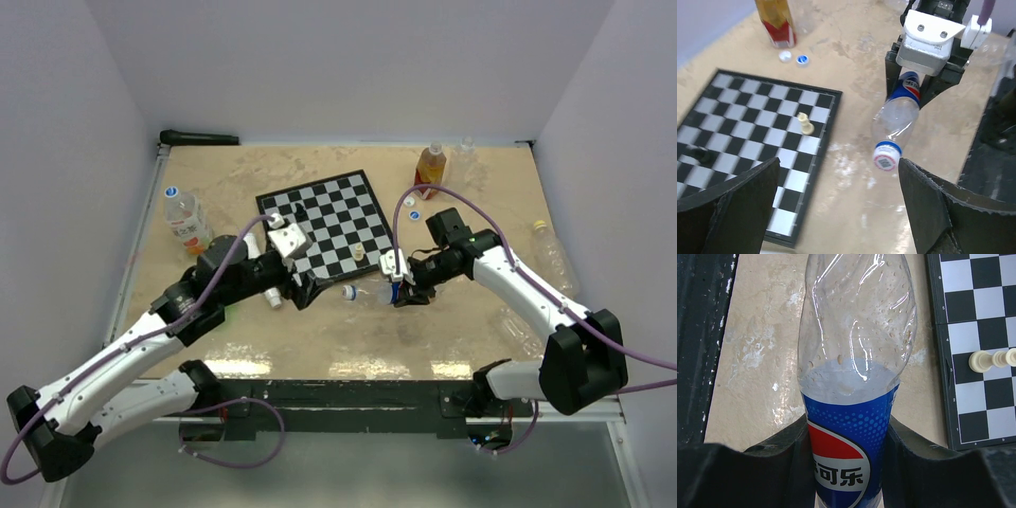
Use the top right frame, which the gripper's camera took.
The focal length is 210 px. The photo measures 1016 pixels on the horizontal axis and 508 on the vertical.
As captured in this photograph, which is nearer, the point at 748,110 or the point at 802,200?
the point at 802,200

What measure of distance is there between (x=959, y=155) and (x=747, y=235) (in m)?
0.417

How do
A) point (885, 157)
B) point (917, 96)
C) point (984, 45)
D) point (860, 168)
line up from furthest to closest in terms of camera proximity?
point (984, 45) > point (860, 168) > point (917, 96) > point (885, 157)

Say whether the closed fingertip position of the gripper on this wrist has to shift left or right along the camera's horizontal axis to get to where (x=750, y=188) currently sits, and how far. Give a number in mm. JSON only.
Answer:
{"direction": "left", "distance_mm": 41}

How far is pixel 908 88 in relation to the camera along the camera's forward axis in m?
0.287

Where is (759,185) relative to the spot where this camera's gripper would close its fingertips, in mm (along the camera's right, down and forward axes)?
(-41, 7, -36)

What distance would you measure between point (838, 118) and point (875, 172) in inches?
5.53

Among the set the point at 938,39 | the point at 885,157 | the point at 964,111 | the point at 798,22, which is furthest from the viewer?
the point at 798,22

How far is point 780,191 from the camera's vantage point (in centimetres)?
36.4

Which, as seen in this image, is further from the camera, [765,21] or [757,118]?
[765,21]

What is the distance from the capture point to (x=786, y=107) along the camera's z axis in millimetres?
443

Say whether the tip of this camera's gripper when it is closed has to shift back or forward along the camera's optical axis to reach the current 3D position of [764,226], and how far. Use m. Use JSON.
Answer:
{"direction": "back", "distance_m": 0.028}

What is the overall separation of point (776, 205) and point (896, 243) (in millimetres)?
213

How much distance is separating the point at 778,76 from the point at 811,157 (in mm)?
244

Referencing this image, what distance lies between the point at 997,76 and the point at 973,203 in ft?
1.873

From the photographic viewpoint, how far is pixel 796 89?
0.466 metres

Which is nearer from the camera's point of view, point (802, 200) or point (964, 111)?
point (802, 200)

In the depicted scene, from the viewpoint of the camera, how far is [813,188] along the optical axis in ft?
1.209

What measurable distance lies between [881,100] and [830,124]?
0.135 m

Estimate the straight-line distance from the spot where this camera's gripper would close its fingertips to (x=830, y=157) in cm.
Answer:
27.0

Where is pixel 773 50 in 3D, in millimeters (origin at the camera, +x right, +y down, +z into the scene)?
(-206, -210, 552)

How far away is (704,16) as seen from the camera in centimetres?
55.4

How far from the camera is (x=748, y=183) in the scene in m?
0.100

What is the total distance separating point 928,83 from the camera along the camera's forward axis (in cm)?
26.2

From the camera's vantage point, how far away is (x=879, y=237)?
1.144ft

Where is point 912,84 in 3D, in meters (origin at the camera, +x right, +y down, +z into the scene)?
(0.090, -0.063, 0.295)

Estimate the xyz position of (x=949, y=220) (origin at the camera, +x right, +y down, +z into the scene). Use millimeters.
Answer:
(36, 33, 74)
